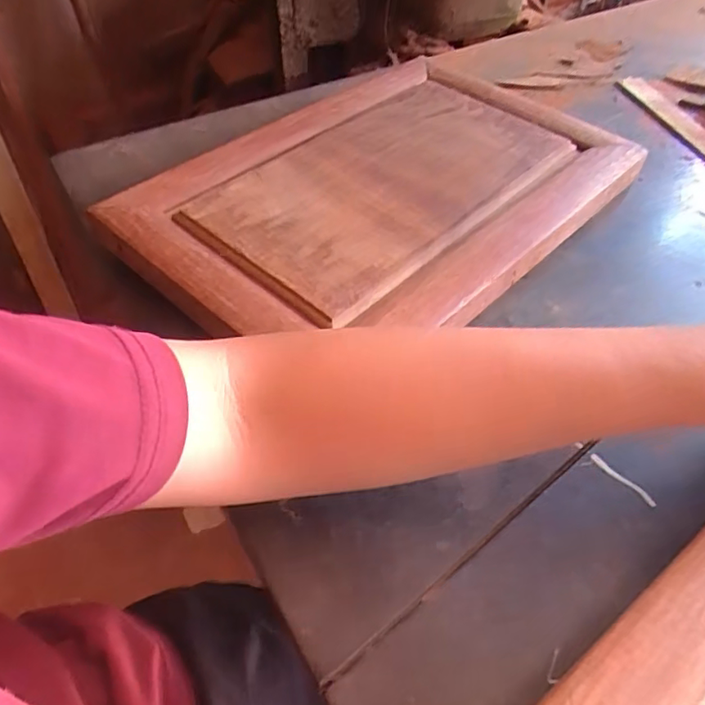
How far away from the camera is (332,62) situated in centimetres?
91.9

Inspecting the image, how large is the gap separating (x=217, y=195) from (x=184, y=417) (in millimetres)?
242

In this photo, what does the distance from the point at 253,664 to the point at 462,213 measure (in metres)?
0.35

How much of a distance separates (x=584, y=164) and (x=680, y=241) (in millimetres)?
97

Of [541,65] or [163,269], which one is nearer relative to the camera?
[163,269]

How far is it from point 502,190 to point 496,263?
0.276 ft

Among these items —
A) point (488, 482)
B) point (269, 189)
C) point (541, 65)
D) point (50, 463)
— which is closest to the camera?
point (50, 463)

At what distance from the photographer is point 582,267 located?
42.1 centimetres

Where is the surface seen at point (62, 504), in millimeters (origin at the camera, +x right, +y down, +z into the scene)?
(-97, 51, 193)

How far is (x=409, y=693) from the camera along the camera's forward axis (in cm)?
23.8

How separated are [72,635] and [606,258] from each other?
1.479 feet

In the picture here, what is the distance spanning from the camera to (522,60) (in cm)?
69.5

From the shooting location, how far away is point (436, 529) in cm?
28.7

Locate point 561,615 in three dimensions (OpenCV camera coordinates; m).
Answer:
(0.094, 0.118, 0.260)

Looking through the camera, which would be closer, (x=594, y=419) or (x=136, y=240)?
(x=594, y=419)

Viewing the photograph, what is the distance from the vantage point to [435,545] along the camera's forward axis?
0.923 feet

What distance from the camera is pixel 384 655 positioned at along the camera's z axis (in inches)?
9.75

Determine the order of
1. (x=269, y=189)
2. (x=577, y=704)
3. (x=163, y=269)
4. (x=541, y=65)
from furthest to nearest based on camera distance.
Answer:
(x=541, y=65) → (x=269, y=189) → (x=163, y=269) → (x=577, y=704)

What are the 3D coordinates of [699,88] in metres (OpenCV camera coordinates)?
(0.387, -0.294, 0.645)

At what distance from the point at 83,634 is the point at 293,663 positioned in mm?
151

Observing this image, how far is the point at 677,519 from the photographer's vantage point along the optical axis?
0.29 meters

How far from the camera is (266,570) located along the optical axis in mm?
272

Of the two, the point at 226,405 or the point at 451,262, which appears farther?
the point at 451,262
